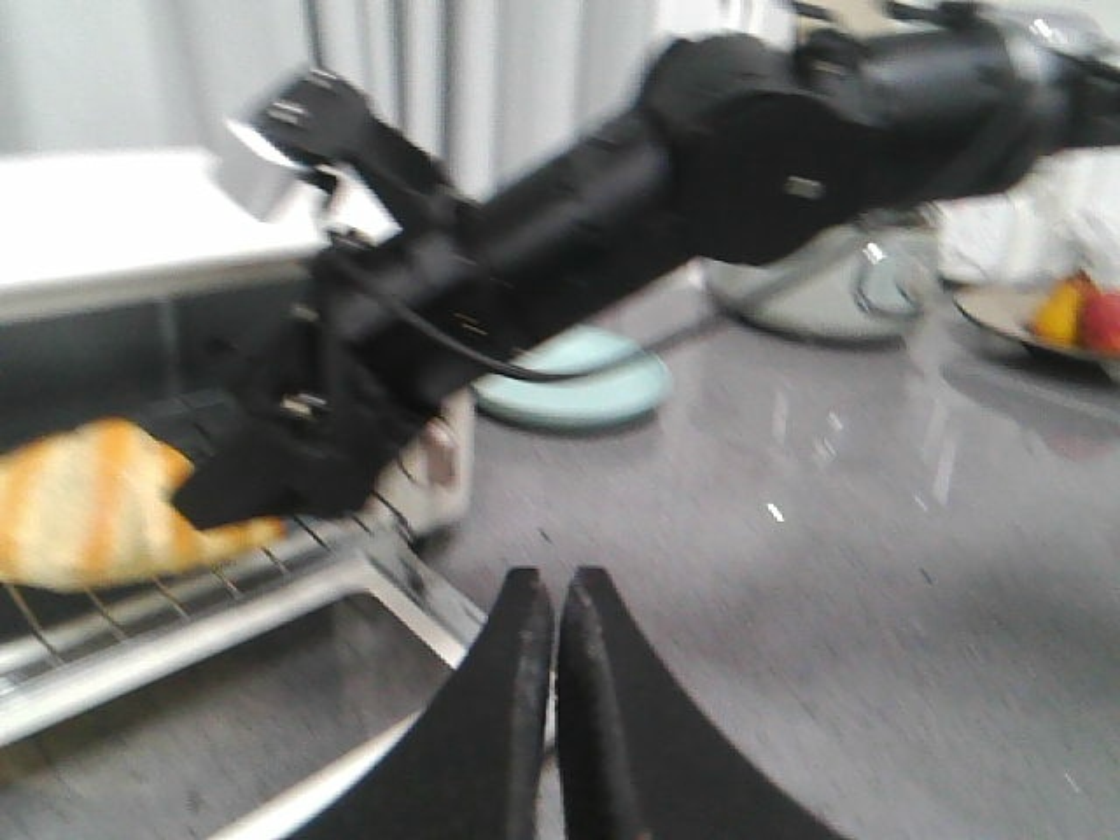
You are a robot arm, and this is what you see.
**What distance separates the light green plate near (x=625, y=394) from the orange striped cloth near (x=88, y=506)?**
~18.9 inches

